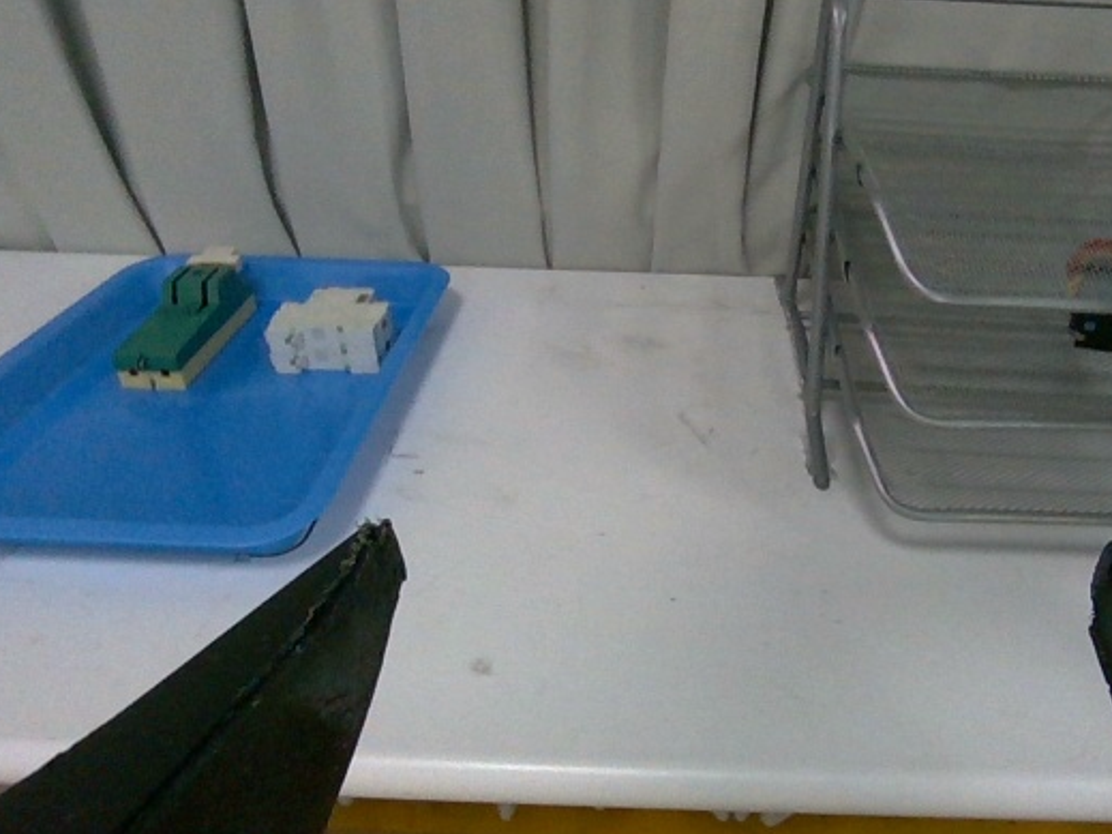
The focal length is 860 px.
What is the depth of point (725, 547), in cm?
46.7
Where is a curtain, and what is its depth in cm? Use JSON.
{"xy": [508, 41], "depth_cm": 62.9}
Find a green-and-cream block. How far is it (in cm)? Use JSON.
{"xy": [187, 326], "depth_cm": 61.2}
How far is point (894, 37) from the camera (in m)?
0.62
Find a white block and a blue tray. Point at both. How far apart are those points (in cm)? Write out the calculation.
White block: pixel (328, 335), depth ~ 60.5 cm
Blue tray: pixel (99, 449), depth ~ 53.2 cm
Gap across the image ~ 13.8 cm
Depth gap = 60.5 - 53.2 = 7.3 cm
Total distance = sqrt(gap across the image**2 + depth gap**2) = sqrt(13.8**2 + 7.3**2) = 15.6 cm
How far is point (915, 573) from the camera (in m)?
0.45
